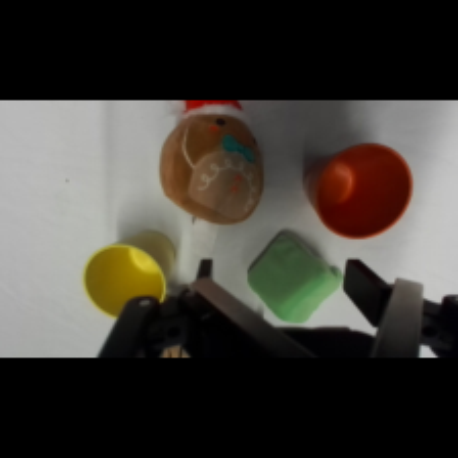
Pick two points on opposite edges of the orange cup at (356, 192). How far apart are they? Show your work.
Physical span ~ 9.7 cm
Edges: (314, 207), (409, 175)
Span in the image = sqrt((409 - 314)**2 + (207 - 175)**2) = 100 px
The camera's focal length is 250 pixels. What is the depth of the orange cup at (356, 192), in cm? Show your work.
Distance = focal length * physical span / span in the image = 250 * 9.7 / 100 = 24.2 cm
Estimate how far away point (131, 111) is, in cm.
26.4
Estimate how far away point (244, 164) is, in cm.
21.0
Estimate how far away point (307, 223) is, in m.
0.291
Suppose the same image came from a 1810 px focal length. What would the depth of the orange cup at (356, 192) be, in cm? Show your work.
Distance = focal length * physical span / span in the image = 1810 * 9.7 / 100 = 175.6 cm
